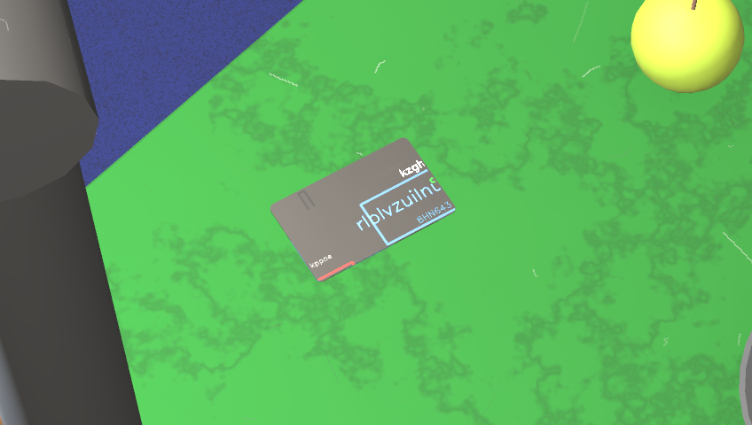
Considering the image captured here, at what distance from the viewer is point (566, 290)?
1321 mm

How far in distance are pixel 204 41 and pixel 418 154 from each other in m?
0.884

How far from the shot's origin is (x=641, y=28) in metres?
1.350

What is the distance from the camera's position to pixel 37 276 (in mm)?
789

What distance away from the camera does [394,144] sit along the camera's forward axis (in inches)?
53.67

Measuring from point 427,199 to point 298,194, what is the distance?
0.069 m

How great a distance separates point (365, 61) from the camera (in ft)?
4.561

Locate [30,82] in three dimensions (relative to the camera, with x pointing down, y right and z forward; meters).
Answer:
(-0.035, -0.093, 0.676)

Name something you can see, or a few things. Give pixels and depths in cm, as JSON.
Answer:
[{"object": "card", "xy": [362, 209], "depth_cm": 134.3}]

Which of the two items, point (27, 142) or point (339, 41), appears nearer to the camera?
point (27, 142)

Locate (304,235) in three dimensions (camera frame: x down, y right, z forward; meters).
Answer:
(0.012, -0.038, 1.336)

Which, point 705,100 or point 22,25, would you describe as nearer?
point 22,25

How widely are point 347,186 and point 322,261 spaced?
4.8 centimetres

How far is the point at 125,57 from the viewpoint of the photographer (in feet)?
7.250

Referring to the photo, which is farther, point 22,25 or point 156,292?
point 156,292

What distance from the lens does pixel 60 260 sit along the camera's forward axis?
79.0cm

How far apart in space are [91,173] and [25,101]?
1.477 metres

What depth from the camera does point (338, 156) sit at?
136.1 cm
